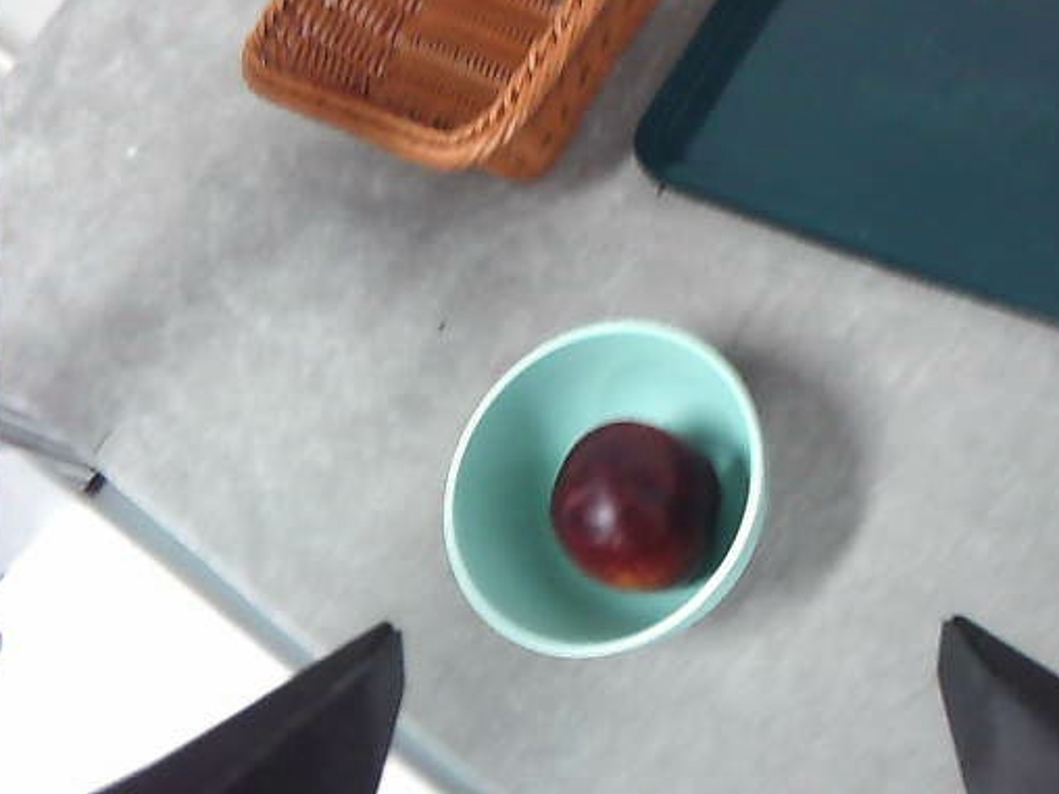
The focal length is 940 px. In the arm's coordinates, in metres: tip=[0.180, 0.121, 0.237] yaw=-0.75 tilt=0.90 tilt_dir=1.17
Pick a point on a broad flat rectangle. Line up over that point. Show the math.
Broad flat rectangle: pixel (989, 115)
Going straight down, the gripper lands at: (934, 789)
Error right in the image ≈ 0.052 m
Error up in the image ≈ 0.247 m
Image right, in the arm's axes = (cos(yaw), sin(yaw)) = (cos(-0.75), sin(-0.75)) = (0.732, -0.682)
Image up, in the arm's axes = (-sin(yaw), cos(yaw)) = (0.682, 0.732)
Move = error right × image right + error up × image up = 0.052 × (0.732, -0.682) + 0.247 × (0.682, 0.732) = (0.207, 0.145) m
Target = tip + move = (0.180, 0.121) + (0.207, 0.145) = (0.387, 0.266) m
Length of the move = √(0.207² + 0.145²) = 0.253 m
Lined up to begin with (within 0.02 m)? 0.253 ≥ 0.02, so no
